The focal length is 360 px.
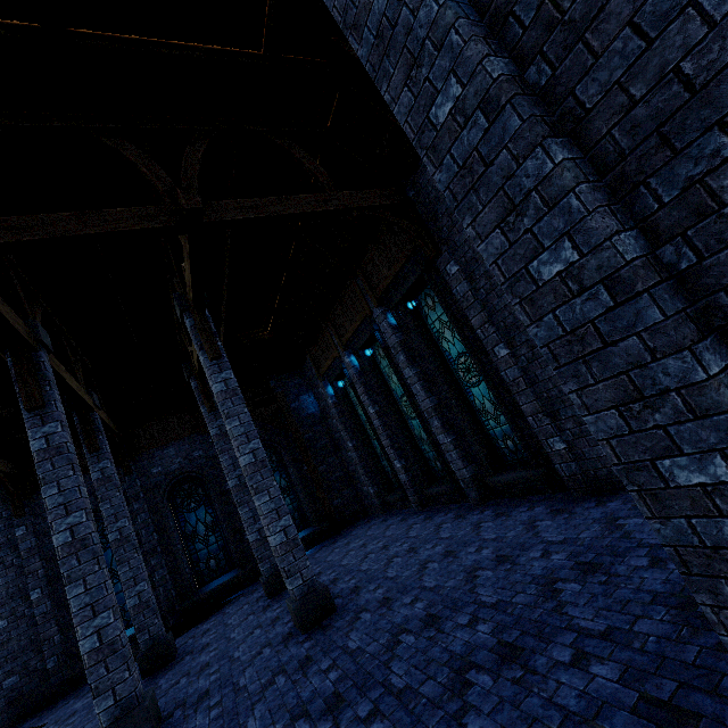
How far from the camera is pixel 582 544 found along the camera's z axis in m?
4.91

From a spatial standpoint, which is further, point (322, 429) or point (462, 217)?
point (322, 429)

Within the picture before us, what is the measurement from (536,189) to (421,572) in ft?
21.4

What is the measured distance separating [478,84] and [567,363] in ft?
6.64

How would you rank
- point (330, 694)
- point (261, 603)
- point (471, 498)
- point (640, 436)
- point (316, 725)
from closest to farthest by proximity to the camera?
point (640, 436)
point (316, 725)
point (330, 694)
point (471, 498)
point (261, 603)

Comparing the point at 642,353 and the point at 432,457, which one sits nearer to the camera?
the point at 642,353

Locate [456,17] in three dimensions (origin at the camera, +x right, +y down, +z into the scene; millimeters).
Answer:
(643, -2403, 2525)

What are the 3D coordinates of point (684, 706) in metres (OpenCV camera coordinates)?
(2.09, 2.24, 2.37)

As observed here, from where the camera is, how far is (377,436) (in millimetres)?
12891

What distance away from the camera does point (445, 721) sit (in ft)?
10.4

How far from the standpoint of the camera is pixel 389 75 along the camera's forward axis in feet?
10.3

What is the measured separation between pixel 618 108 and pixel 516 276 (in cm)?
108

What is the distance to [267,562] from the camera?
10195 millimetres

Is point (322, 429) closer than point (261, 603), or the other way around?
point (261, 603)

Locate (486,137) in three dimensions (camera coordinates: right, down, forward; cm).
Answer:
(86, -160, 257)

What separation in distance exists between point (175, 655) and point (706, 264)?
39.6ft

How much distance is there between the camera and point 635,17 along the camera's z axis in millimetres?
1970

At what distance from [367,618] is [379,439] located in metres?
7.16

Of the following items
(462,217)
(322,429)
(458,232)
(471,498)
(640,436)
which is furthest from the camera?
(322,429)

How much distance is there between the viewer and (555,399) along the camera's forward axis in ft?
21.1

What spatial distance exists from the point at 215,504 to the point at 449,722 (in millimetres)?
12282

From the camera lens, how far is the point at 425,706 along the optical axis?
345cm

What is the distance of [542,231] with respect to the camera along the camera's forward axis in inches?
96.0
